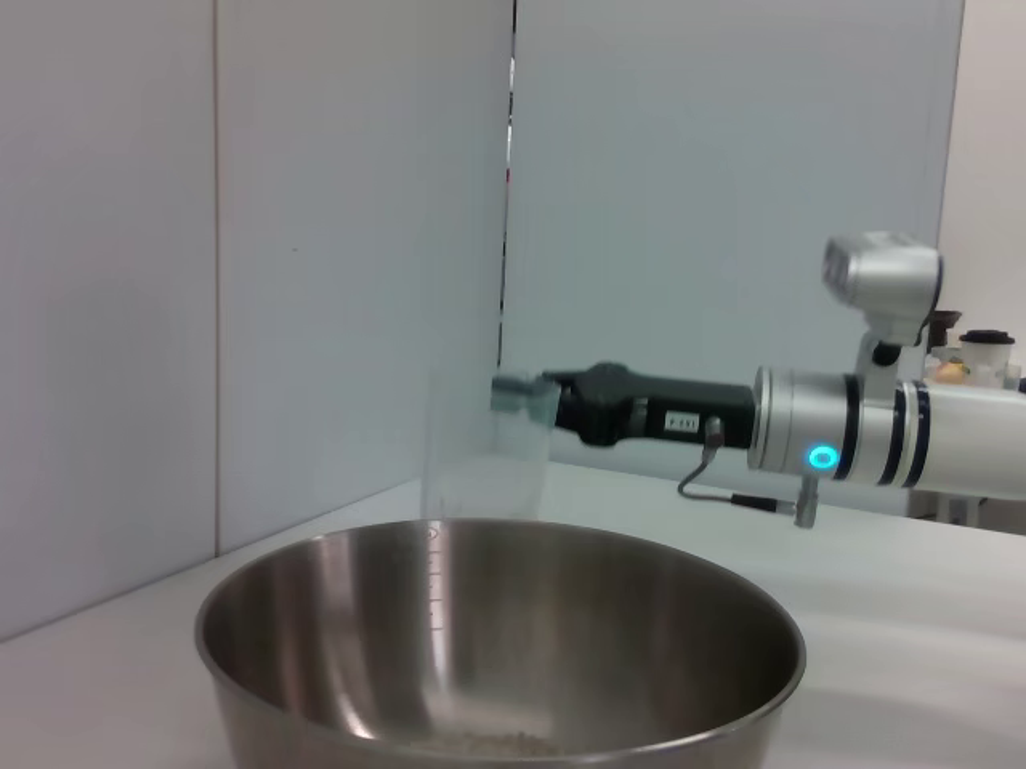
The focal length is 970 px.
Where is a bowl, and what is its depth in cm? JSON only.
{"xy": [465, 641], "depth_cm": 46.9}
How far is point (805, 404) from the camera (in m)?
0.51
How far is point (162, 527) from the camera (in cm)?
61.2
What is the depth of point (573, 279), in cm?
100.6
